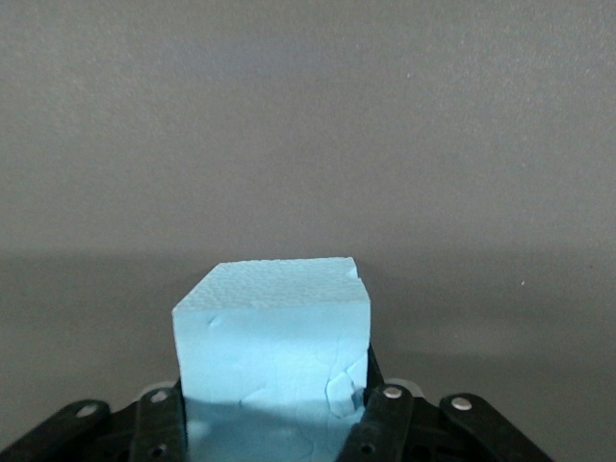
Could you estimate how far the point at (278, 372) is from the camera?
roughly 12.0 centimeters
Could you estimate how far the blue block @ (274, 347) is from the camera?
roughly 11.8 centimeters
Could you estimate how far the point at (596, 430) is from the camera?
roughly 17.8 centimeters
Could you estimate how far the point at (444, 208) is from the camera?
roughly 16.2 centimeters
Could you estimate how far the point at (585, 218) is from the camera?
roughly 16.3 centimeters
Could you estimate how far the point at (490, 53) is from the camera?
roughly 15.2 centimeters
